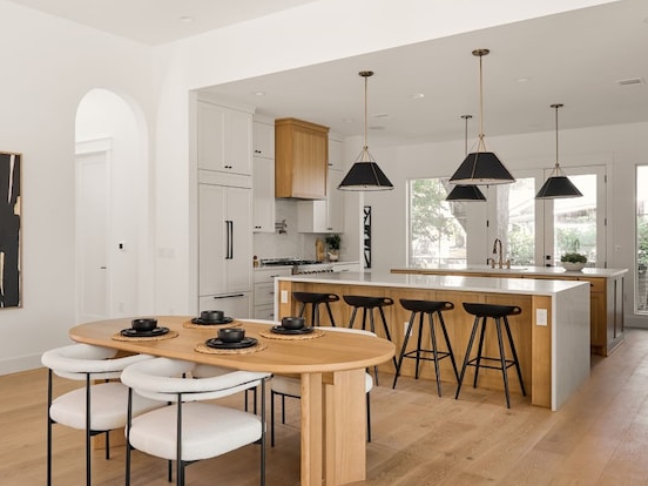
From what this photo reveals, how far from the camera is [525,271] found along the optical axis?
6674 millimetres

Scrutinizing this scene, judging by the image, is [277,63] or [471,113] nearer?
[277,63]

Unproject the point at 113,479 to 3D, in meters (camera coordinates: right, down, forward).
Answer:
(-1.09, 1.23, 3.08)

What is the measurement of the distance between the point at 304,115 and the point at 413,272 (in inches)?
95.1

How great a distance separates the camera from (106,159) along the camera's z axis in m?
7.37

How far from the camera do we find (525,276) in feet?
21.6

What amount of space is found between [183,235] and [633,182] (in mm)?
6193

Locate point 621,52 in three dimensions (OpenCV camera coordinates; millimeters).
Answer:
(2504, -1606, 4965)

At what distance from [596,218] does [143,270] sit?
20.6ft

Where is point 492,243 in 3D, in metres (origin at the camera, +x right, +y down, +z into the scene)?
(2.64, 0.01, 9.29)

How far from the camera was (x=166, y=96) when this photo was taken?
639 centimetres

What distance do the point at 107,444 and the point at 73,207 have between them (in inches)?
121

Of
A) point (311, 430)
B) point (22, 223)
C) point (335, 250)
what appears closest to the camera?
point (311, 430)

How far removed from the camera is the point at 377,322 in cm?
563

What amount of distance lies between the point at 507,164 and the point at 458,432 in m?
6.17

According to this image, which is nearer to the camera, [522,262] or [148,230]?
[148,230]

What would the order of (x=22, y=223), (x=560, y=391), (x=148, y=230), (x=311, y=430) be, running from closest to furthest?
(x=311, y=430), (x=560, y=391), (x=22, y=223), (x=148, y=230)

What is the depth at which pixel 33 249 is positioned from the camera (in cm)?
543

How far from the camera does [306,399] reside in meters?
2.62

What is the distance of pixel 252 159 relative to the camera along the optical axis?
23.5 ft

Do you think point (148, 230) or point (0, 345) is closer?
point (0, 345)

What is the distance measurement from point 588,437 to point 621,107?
485 cm

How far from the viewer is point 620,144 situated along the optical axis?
8.33m
